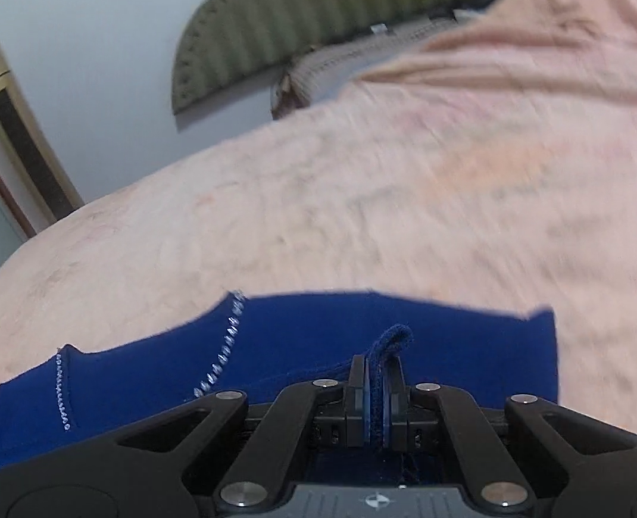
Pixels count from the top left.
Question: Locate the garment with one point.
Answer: (292, 345)

